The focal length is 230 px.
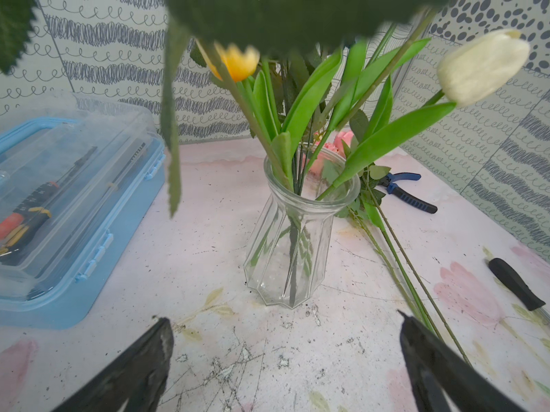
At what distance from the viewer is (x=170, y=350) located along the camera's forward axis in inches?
3.88

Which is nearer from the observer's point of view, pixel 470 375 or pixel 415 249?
pixel 470 375

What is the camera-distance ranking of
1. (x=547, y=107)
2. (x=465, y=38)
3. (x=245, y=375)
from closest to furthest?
(x=245, y=375), (x=547, y=107), (x=465, y=38)

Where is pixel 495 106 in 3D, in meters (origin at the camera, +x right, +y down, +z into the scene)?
(0.527, -0.223, 0.518)

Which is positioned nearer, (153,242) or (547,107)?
(153,242)

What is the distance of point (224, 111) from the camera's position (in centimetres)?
54.2

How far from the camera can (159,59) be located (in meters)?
0.426

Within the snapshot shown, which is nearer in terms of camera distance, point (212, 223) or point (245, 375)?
point (245, 375)

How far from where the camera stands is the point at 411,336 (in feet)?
0.284

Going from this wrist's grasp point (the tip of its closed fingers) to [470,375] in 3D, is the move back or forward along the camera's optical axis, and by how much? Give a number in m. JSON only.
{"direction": "back", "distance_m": 0.034}

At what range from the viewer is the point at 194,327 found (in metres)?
0.281

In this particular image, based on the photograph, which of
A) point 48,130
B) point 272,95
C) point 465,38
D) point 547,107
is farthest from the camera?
point 465,38

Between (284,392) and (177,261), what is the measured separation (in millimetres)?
204

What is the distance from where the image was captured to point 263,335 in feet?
0.934

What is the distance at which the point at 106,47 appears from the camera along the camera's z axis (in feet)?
1.268

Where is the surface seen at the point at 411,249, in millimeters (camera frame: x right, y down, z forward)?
(251, 75, 413)

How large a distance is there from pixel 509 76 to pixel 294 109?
13.8 centimetres

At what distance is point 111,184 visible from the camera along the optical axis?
0.981ft

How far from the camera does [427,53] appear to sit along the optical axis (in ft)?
2.064

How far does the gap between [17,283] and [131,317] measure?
0.106 meters

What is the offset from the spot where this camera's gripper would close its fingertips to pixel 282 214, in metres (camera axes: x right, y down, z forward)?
(0.002, -0.040, 0.130)

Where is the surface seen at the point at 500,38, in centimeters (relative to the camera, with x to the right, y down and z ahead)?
(13.2, -9.2, 12.5)

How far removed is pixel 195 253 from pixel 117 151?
0.163 meters

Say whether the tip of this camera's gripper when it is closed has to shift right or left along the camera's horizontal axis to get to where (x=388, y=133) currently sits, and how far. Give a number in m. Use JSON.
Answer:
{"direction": "right", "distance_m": 0.089}

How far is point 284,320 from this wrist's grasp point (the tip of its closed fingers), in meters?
0.223

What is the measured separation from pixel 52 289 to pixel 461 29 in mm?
890

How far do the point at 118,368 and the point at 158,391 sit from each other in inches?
0.97
